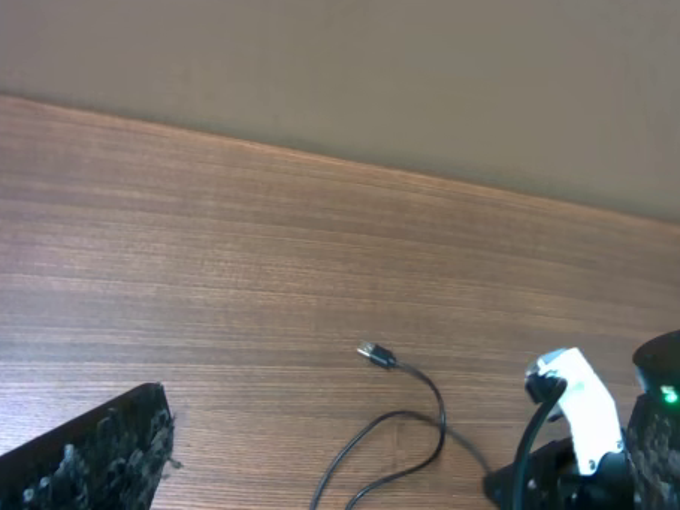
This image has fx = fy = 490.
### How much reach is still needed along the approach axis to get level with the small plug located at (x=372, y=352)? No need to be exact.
27 cm

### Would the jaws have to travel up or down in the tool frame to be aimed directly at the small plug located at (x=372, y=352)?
Down

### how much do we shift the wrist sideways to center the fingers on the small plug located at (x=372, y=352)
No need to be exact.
Left by 3 cm

